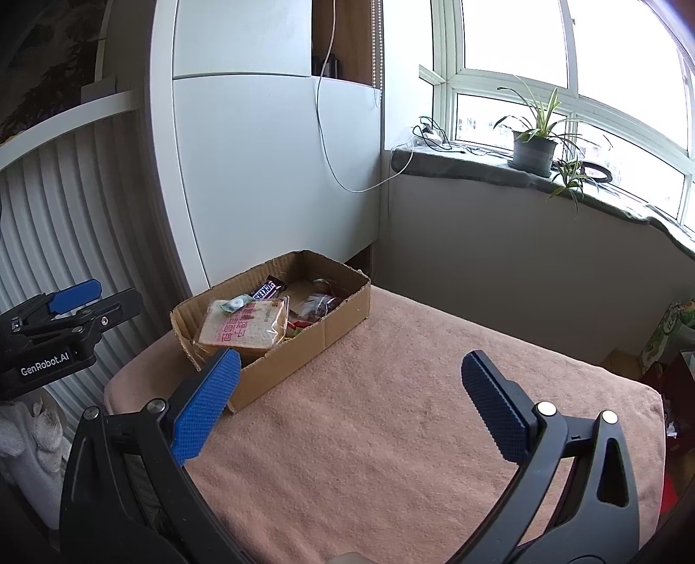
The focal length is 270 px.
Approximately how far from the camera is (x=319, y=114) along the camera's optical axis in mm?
522

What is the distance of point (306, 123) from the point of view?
1.641ft

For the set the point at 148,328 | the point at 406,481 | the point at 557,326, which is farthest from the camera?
the point at 557,326

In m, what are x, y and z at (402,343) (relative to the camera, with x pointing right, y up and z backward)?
(0.073, -0.095, -0.356)

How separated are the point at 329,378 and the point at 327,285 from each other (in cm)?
16.1

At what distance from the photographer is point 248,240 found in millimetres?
485

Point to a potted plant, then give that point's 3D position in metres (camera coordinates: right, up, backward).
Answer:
[532,150], at (0.512, 0.346, -0.556)

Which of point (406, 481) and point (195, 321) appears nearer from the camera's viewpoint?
point (406, 481)

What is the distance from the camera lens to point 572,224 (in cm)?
52.5

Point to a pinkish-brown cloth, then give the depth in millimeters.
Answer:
[391,434], 243 millimeters

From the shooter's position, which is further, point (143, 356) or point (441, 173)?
point (441, 173)

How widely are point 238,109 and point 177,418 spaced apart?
1.517 ft

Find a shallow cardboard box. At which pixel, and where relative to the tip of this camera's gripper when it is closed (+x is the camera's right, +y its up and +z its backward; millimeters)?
(330, 334), offset (-25, -42, -211)

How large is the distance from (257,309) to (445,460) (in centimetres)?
27.4

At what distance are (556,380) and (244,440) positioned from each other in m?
0.40

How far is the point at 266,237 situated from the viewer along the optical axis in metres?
0.53

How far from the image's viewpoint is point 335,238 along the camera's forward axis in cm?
72.8

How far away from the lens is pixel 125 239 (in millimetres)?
369

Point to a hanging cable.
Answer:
[328,160]

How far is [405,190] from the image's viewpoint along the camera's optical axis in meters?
0.80

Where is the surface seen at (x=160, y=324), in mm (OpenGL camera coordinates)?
(-415, -111, -473)

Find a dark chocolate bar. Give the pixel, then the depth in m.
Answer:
(269, 287), 0.401 m
